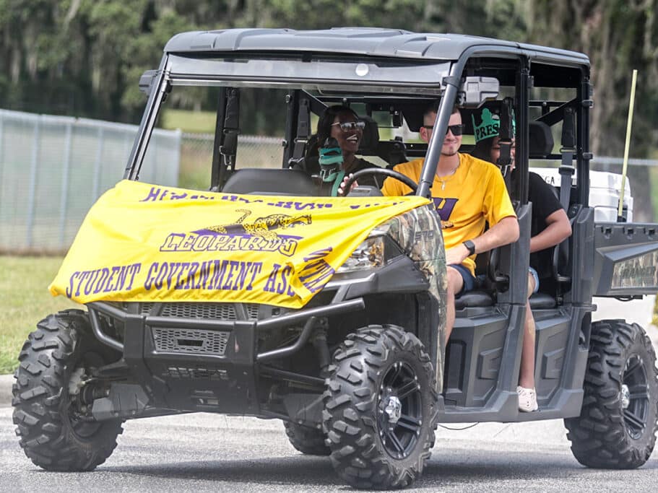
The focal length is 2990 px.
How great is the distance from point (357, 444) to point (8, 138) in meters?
32.3

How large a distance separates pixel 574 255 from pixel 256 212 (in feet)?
12.9

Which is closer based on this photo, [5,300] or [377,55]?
[377,55]

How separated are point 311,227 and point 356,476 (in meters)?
1.11

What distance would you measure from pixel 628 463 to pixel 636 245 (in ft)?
4.61

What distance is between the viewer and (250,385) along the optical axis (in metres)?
13.0

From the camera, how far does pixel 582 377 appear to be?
17034 mm

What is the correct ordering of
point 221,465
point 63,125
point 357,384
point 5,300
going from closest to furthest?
point 357,384, point 221,465, point 5,300, point 63,125

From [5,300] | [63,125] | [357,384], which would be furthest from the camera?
[63,125]

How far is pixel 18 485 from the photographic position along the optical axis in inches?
526

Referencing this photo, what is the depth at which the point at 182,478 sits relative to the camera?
14.3 meters

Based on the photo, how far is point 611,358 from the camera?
1746 centimetres

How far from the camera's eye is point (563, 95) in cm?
4663

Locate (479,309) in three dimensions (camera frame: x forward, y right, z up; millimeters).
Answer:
(15134, 760, -318)

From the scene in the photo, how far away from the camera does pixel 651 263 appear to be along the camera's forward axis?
1858cm

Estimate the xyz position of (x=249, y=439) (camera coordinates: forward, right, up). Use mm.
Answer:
(19530, -519, -1260)

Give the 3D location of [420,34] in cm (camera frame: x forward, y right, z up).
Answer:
(1488, 46, 106)

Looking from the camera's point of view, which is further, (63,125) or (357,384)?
(63,125)

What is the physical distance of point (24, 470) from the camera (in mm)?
14427

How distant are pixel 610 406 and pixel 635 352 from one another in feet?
1.93

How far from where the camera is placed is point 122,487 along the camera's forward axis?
44.0ft

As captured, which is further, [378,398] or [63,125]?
[63,125]

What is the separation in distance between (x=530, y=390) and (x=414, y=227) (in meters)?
2.65
